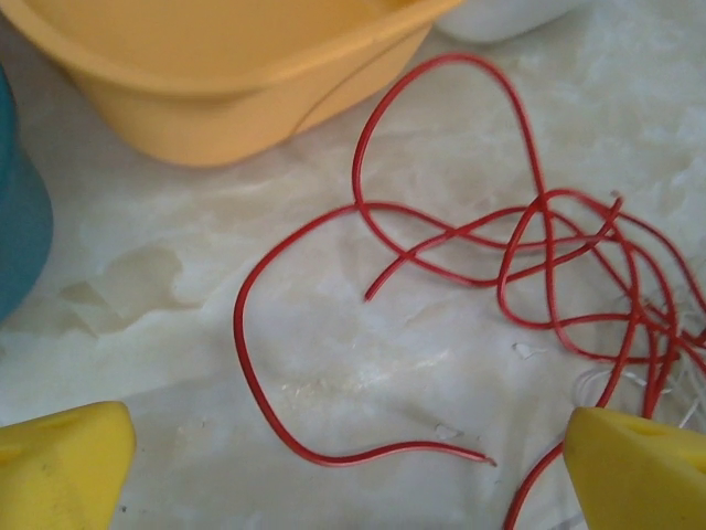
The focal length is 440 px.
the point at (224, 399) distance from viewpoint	15 centimetres
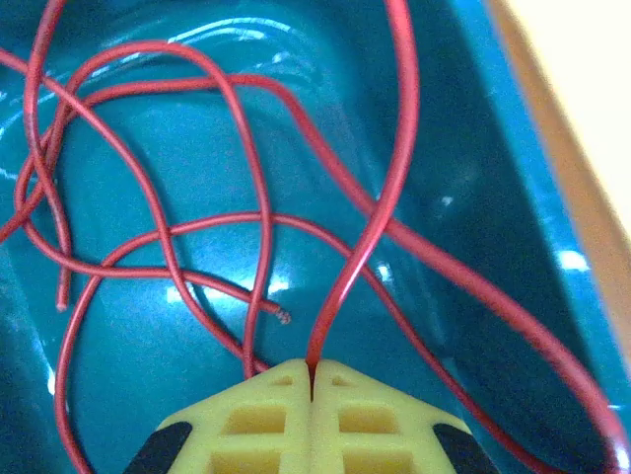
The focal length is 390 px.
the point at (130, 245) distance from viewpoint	13 centimetres
